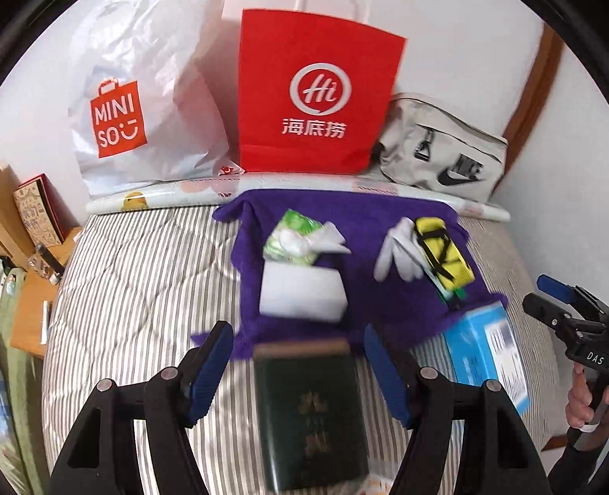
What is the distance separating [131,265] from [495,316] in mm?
468

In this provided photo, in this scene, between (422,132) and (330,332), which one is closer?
(330,332)

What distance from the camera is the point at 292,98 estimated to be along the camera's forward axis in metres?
0.293

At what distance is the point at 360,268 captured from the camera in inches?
11.75

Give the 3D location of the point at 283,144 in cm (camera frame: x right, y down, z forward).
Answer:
(-3.2, -16.2, 35.4)

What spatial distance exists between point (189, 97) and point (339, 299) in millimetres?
295

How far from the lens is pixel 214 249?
288 mm

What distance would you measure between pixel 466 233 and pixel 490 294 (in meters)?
0.109

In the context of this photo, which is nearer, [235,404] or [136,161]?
[235,404]

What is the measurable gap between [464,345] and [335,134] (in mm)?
346

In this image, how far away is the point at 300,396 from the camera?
14.9cm

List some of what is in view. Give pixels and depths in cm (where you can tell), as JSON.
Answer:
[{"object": "green wet-wipe pack", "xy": [293, 235], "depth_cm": 25.7}, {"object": "red paper bag", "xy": [314, 96], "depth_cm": 29.3}, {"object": "purple towel", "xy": [365, 226], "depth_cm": 34.1}, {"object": "dark green book", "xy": [311, 414], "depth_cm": 14.1}, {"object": "white glove", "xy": [397, 249], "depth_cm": 29.0}, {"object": "wooden bedside table", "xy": [29, 288]}]

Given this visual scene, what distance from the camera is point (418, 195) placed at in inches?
14.63

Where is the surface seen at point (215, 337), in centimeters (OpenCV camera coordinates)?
(-3.8, 3.8, 9.3)

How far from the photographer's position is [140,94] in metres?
0.188

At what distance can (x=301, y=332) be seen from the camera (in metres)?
0.211

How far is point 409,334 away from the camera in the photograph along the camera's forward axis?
8.87 inches

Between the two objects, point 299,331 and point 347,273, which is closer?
point 299,331
